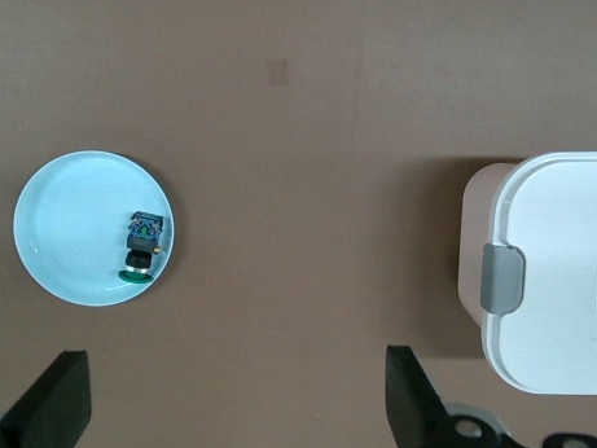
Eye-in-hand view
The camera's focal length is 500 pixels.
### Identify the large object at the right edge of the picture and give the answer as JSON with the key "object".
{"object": "container with a white lid and a grey latch"}

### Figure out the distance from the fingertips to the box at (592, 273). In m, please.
That's about 0.431 metres.

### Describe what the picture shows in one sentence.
Seen from above, a brown surface has a round pale blue plate with a small dark object on it at the left, a container with a white lid at the right, and black gripper parts along the bottom edge.

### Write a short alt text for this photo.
A light blue plate holding a small dark object and a white-lidded container sit on a brown surface.

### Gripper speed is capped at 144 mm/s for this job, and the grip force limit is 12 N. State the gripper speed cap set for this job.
The gripper speed is capped at 144 mm/s.

